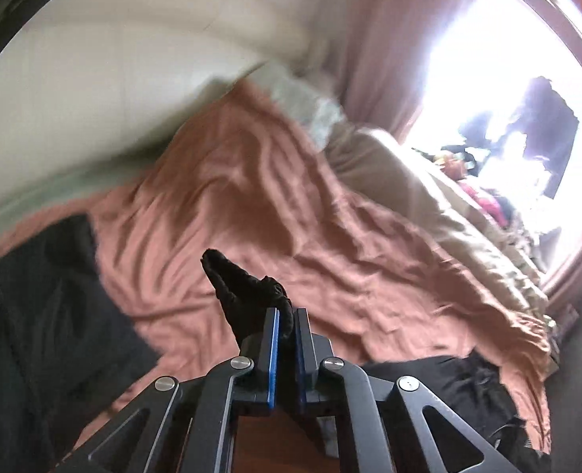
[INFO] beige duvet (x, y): [441, 199]
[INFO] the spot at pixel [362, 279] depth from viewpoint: 0.529 m
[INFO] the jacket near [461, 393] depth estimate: 0.322 m
